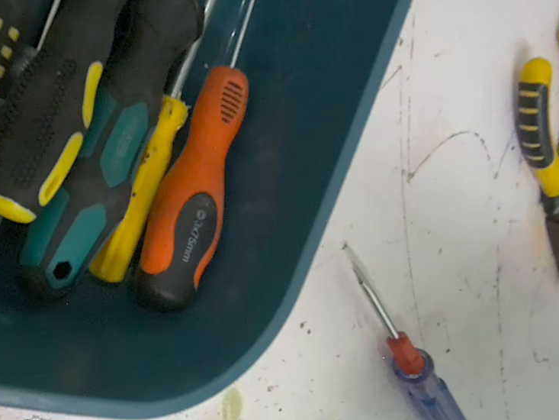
Question: How far does the camera sit from pixel (158, 353)?
A. 164mm
B. 284mm
Answer: A

Question: How far does the camera sit from the small blue screwdriver located at (425, 394)?
A. 628mm
B. 174mm
C. 330mm
Answer: C

Question: What distance is pixel (362, 21) from the camera at?
A. 258mm
B. 368mm
C. 181mm
Answer: C

Question: Please tell me the depth of pixel (366, 368) as seen from the camera.
A. 318mm
B. 220mm
Answer: A

Question: How far from the small blue screwdriver located at (425, 394) is pixel (292, 37)?
A. 117mm
B. 749mm
C. 404mm
D. 218mm
Answer: D

